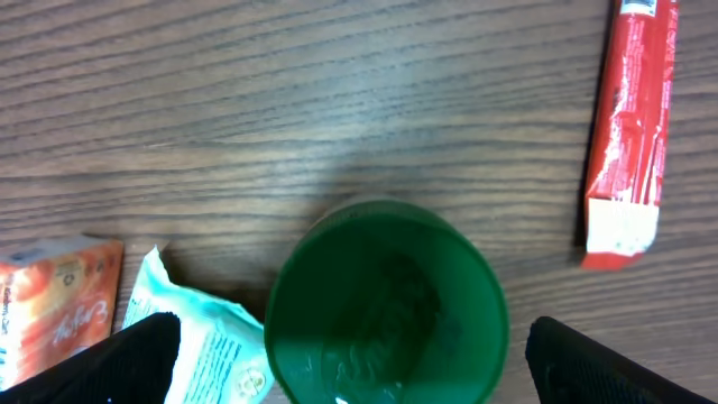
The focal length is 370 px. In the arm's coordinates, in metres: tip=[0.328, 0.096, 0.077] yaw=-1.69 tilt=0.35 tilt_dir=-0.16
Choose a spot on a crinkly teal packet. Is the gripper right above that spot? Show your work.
Crinkly teal packet: pixel (196, 341)
Where the gripper would land: (355, 333)
Offset right in the picture ≈ -0.068 m
Offset up in the picture ≈ -0.032 m
Picture right, in the arm's axes = (cos(yaw), sin(yaw)) = (cos(-1.69), sin(-1.69)) = (-0.119, -0.993)
Picture up, in the arm's axes = (-sin(yaw), cos(yaw)) = (0.993, -0.119)
Move = offset right * picture right + offset up * picture up = -0.068 * (-0.119, -0.993) + (-0.032) * (0.993, -0.119) = (-0.024, 0.071) m
Target = tip + move = (0.328, 0.096) + (-0.024, 0.071) = (0.304, 0.167) m
Length of the move = sqrt((-0.024)^2 + 0.071^2) = 0.075 m
Lined up (within 0.02 m)? 0.075 >= 0.02, so no
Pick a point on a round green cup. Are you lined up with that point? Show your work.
Round green cup: pixel (384, 303)
Where the gripper would land: (355, 333)
Offset right in the picture ≈ 0.007 m
Offset up in the picture ≈ 0.009 m
Picture right, in the arm's axes = (cos(yaw), sin(yaw)) = (cos(-1.69), sin(-1.69)) = (-0.119, -0.993)
Picture up, in the arm's axes = (-sin(yaw), cos(yaw)) = (0.993, -0.119)
Move = offset right * picture right + offset up * picture up = 0.007 * (-0.119, -0.993) + 0.009 * (0.993, -0.119) = (0.008, -0.008) m
Target = tip + move = (0.328, 0.096) + (0.008, -0.008) = (0.336, 0.088) m
Length of the move = sqrt(0.008^2 + (-0.008)^2) = 0.011 m
Lined up (within 0.02 m)? 0.011 < 0.02, so yes
